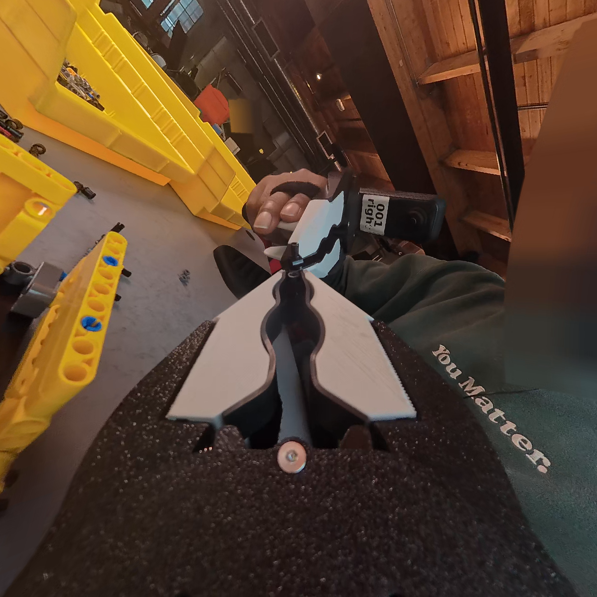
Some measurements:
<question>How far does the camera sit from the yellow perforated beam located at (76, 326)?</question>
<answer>around 6.9 centimetres</answer>
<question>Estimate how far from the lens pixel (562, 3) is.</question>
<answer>around 197.0 centimetres</answer>
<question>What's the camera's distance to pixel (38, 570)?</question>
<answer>around 4.1 centimetres</answer>
